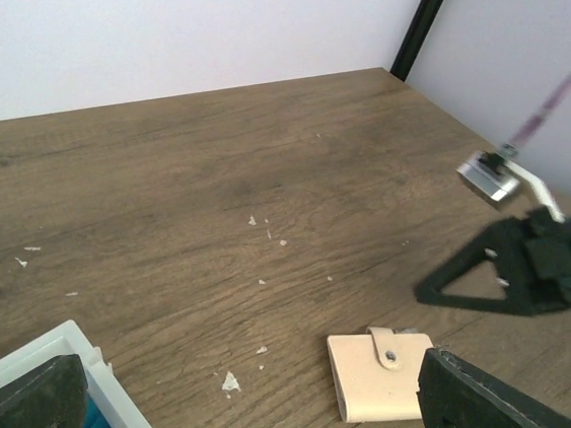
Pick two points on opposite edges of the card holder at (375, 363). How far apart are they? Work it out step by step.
Actual span ≈ 8.2 cm
Edge pixels: (379, 327), (384, 420)
Span in pixels = √((384 − 379)² + (420 − 327)²) = 93 px
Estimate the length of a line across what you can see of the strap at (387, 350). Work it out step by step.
Actual span ≈ 4.0 cm
Edge pixels: (378, 327), (395, 369)
Span in pixels = √((395 − 378)² + (369 − 327)²) = 45 px
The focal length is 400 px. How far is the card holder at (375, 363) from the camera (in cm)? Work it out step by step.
Distance from the camera = focal length × actual span / span in pixels = 400 × 8.2 / 93 = 35.3 cm
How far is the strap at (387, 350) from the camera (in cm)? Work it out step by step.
Distance from the camera = focal length × actual span / span in pixels = 400 × 4.0 / 45 = 35.6 cm
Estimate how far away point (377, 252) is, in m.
0.467
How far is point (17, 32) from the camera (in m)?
0.466
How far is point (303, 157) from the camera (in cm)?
57.2
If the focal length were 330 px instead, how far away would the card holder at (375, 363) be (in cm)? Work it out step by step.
Distance from the camera = focal length × actual span / span in pixels = 330 × 8.2 / 93 = 29.1 cm
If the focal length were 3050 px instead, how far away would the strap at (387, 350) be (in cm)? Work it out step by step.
Distance from the camera = focal length × actual span / span in pixels = 3050 × 4.0 / 45 = 271.1 cm
